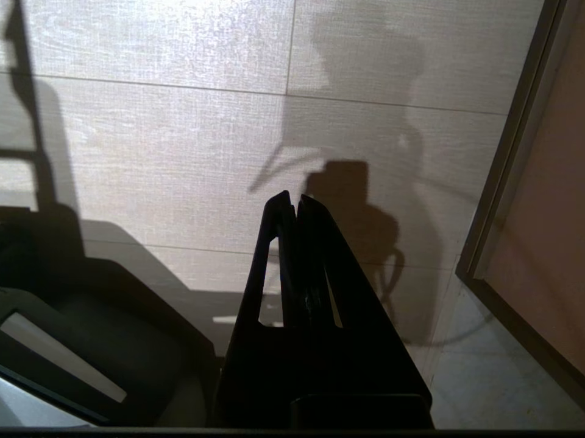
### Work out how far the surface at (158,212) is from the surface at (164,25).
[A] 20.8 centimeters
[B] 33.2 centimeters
A

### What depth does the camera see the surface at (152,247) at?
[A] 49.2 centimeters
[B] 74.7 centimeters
A

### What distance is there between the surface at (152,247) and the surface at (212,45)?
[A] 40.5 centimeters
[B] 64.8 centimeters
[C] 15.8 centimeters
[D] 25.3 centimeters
D

